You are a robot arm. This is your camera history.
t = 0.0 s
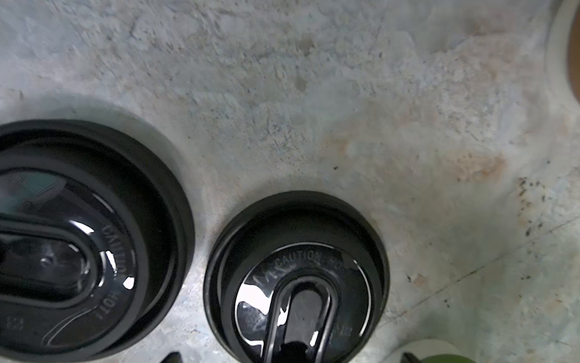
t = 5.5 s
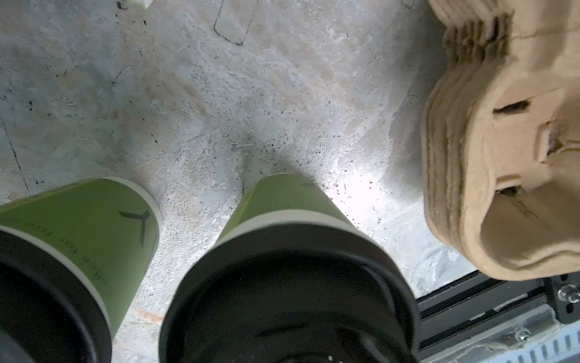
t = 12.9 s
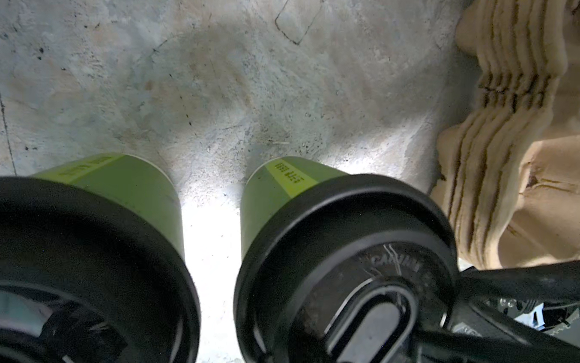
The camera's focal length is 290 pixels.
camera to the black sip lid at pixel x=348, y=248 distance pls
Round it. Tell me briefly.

Close to 8 centimeters.

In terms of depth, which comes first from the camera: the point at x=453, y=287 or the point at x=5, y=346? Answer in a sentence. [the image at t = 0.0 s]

I'd say the point at x=5, y=346.

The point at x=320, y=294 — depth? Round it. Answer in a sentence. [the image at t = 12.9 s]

Its depth is about 8 centimeters.

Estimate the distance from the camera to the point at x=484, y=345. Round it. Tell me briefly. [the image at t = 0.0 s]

16 centimeters from the camera.

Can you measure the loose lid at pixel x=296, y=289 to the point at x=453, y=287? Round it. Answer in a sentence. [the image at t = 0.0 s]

I'd say 9 centimeters.

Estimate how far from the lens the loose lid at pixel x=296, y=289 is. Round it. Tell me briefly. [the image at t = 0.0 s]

Around 12 centimeters.

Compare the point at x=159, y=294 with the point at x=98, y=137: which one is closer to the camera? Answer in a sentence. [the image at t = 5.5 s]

The nearer one is the point at x=98, y=137.

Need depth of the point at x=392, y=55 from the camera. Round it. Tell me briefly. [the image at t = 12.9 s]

Somewhere near 20 centimeters.

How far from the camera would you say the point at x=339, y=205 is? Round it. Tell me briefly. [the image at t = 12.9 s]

About 9 centimeters from the camera.

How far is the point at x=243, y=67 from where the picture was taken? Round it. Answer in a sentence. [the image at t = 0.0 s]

It's 12 centimeters away.

